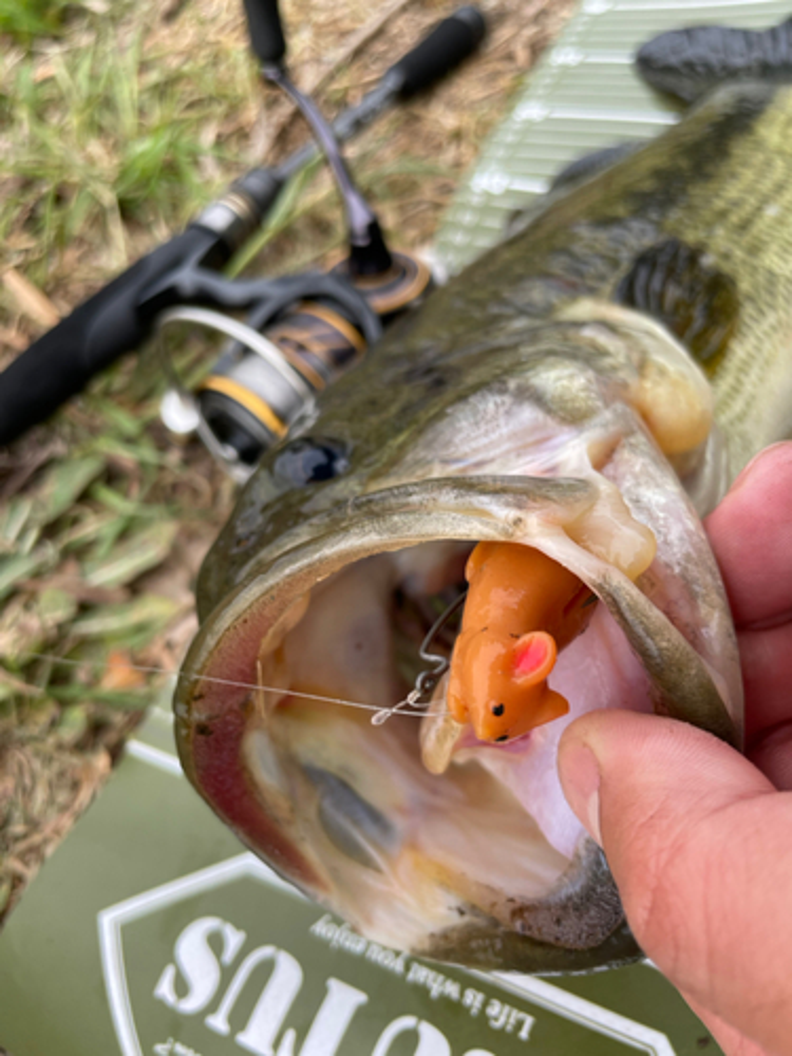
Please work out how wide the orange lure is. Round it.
around 2 centimetres

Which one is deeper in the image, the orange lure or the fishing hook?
the fishing hook

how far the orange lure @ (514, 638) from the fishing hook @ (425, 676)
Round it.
around 5 centimetres

